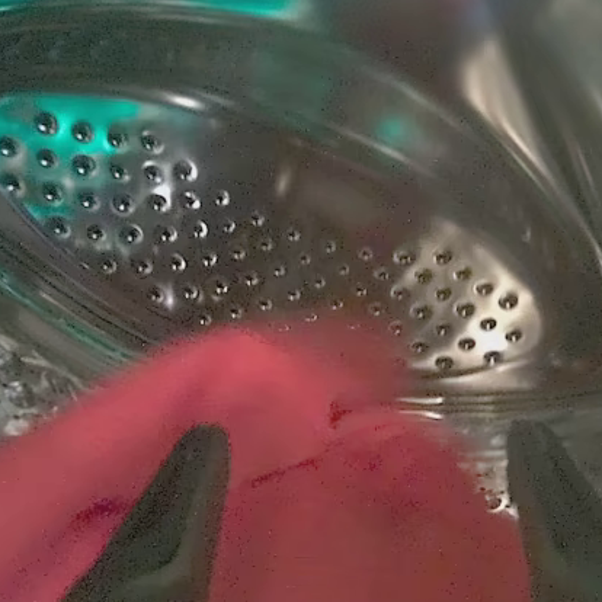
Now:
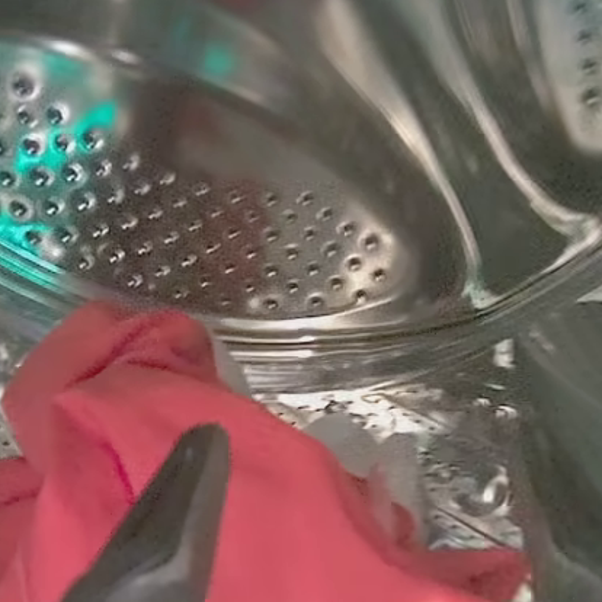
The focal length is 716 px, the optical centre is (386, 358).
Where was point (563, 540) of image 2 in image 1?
on the gripper
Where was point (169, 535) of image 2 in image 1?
on the gripper
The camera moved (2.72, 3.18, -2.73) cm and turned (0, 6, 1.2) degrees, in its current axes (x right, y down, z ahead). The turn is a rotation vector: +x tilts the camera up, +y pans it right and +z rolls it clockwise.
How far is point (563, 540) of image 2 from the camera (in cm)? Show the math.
In image 1: it moves with the camera, so can't triangulate
Depth ≈ 8.2 cm
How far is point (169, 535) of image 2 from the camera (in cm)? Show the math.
In image 1: it moves with the camera, so can't triangulate
Depth ≈ 8.5 cm
